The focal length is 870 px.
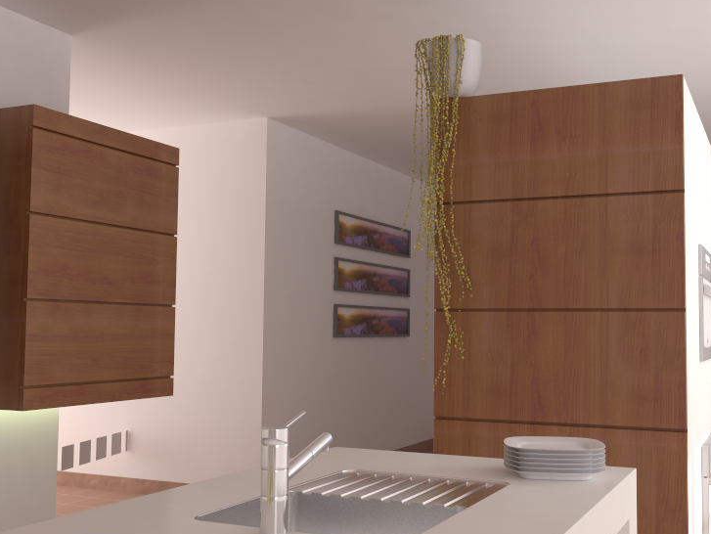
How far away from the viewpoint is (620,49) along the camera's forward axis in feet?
13.7

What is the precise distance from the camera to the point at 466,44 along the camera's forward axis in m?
3.23

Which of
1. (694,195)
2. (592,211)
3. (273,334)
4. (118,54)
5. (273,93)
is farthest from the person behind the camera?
(273,334)

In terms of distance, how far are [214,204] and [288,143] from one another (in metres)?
0.65

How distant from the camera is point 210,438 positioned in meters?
5.72

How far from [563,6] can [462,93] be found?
766 mm

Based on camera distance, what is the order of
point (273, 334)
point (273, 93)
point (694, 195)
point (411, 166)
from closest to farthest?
1. point (694, 195)
2. point (273, 93)
3. point (273, 334)
4. point (411, 166)

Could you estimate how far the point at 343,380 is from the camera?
6576 mm

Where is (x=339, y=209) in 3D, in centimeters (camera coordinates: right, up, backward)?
(-12, 43, -658)

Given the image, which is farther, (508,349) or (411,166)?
(411,166)

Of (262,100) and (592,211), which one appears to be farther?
(262,100)

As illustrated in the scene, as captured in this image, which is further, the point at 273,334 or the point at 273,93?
the point at 273,334

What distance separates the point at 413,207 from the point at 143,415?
123 inches

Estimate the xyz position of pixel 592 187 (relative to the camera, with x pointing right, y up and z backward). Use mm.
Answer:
(830, 280, -3004)

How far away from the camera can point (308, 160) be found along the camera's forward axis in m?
6.17

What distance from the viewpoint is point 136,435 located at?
6.00 m

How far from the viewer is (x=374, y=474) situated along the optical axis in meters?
1.98

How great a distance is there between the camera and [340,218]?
6571mm

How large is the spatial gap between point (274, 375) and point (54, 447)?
1.88 meters

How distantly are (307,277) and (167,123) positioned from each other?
1.41 metres

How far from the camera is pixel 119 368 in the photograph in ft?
12.7

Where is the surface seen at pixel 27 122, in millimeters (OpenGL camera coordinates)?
(-1290, 569, -3500)

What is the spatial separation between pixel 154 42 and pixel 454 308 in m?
2.10
